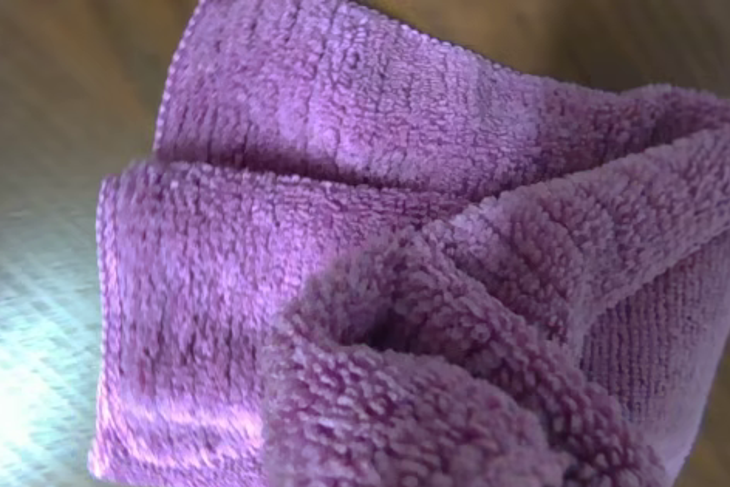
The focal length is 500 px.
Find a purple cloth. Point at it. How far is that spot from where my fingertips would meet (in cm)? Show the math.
Where the fingertips would meet: at (362, 460), depth ~ 9.5 cm
Purple cloth: at (432, 240), depth ~ 9.7 cm
Forward = object depth - fingertip depth = 9.7 - 9.5 = 0.2 cm
Right of the fingertips ~ 1.3 cm
Down from the fingertips ~ -4.2 cm
Distance = sqrt(forward**2 + right**2 + down**2) = sqrt(0.2**2 + 1.3**2 + (-4.2)**2) = 4.4 cm
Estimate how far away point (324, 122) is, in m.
0.117
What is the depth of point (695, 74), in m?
0.138
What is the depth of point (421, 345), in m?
0.089
